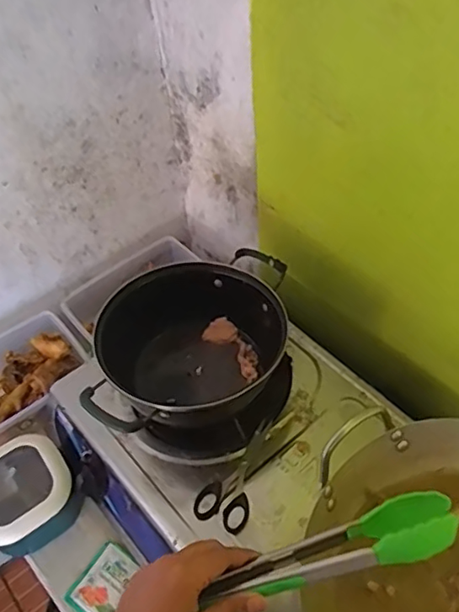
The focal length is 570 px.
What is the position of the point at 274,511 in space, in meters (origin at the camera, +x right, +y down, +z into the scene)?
(0.052, 0.240, 0.663)

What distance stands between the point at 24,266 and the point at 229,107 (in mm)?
406

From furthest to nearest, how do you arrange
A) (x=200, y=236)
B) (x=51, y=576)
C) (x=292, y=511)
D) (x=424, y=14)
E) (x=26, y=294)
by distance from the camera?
(x=200, y=236) > (x=26, y=294) > (x=51, y=576) > (x=292, y=511) > (x=424, y=14)

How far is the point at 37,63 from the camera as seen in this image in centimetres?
74.5

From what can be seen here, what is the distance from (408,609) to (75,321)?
2.181ft

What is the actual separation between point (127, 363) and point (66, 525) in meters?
0.232

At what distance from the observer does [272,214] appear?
837 millimetres

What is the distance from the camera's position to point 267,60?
2.228 feet

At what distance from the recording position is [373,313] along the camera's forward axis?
0.790 metres

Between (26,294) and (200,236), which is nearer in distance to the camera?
(26,294)

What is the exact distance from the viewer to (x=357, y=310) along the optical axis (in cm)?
81.2

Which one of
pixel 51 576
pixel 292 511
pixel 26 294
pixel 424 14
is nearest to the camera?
pixel 424 14

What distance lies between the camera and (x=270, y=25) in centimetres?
64.5

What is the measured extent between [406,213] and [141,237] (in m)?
0.527

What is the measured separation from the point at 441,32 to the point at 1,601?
1388mm

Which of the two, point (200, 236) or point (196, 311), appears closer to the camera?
point (196, 311)

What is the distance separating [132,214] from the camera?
3.274 feet

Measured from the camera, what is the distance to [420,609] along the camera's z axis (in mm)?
529

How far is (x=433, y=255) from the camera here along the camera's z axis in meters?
0.661

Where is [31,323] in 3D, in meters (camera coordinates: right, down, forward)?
(-0.319, 0.029, 0.923)

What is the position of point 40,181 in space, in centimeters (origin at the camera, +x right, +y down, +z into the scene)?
(-27.8, -18.2, 84.7)

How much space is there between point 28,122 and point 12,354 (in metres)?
0.360

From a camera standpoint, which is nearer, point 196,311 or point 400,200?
point 400,200
